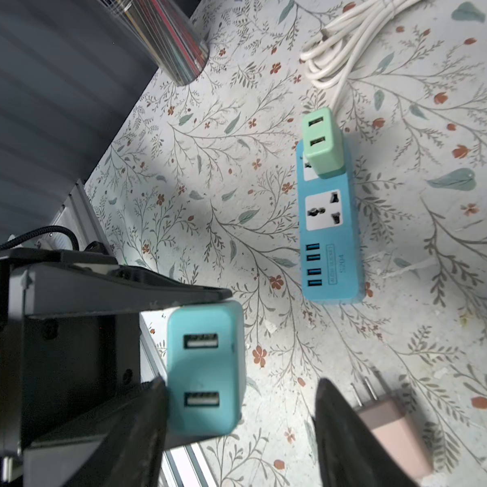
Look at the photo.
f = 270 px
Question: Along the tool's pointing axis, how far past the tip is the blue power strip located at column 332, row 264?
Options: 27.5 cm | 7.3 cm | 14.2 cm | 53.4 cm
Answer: 14.2 cm

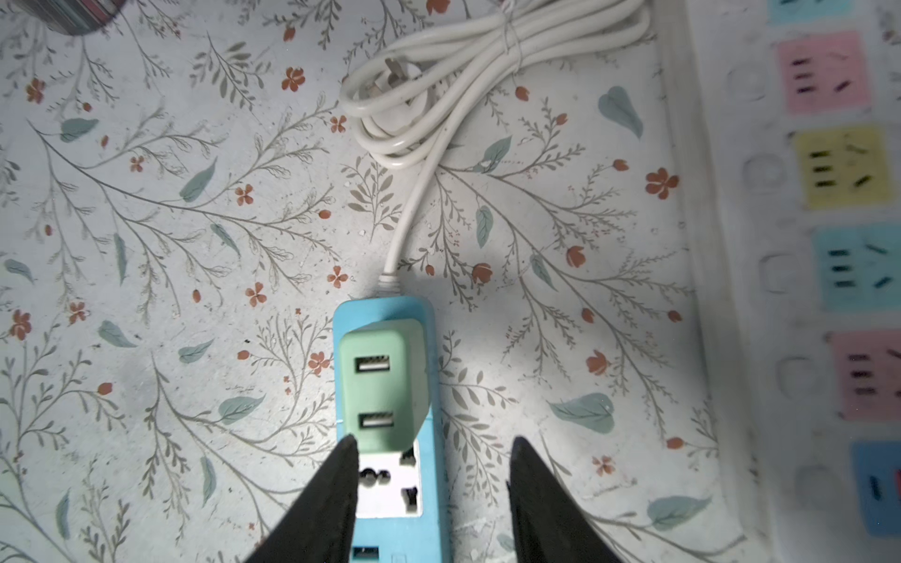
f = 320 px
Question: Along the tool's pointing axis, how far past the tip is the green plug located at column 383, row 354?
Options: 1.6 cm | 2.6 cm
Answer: 2.6 cm

